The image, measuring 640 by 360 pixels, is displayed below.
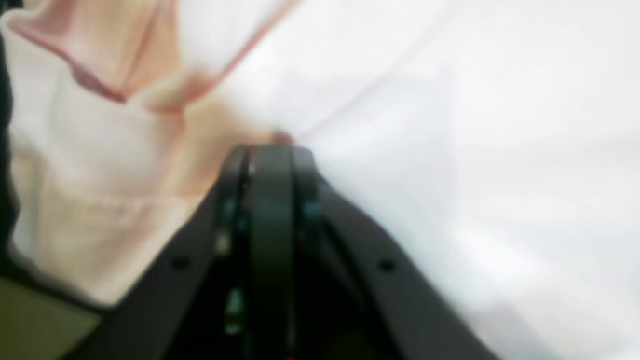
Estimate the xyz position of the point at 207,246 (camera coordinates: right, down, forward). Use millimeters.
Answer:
(-20, 12, 88)

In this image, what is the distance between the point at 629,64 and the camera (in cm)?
12.6

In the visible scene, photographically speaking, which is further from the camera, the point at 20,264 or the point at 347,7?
the point at 20,264

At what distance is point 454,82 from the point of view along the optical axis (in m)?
0.126

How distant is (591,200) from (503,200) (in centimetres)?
2.2

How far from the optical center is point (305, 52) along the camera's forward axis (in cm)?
13.1

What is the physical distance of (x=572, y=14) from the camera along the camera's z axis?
0.125m

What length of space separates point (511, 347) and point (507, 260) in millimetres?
27

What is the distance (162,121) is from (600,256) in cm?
12.1

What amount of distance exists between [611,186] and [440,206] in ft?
0.140

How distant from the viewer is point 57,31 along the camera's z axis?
0.470ft

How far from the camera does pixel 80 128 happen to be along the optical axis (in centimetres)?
14.7

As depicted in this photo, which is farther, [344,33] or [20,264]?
[20,264]

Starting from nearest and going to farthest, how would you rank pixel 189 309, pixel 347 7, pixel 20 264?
pixel 189 309 → pixel 347 7 → pixel 20 264

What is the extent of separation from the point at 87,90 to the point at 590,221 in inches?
5.50

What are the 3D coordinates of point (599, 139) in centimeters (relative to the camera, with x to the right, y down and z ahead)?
(6.8, -0.9, 13.2)

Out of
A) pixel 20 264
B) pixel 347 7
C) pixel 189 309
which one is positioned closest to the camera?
pixel 189 309

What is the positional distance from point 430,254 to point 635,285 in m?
0.052

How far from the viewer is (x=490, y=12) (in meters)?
0.129

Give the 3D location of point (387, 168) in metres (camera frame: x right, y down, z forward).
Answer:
(0.017, -0.003, 0.134)

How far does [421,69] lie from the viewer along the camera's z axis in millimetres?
127

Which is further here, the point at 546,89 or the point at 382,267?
the point at 546,89

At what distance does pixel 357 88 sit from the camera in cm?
13.1
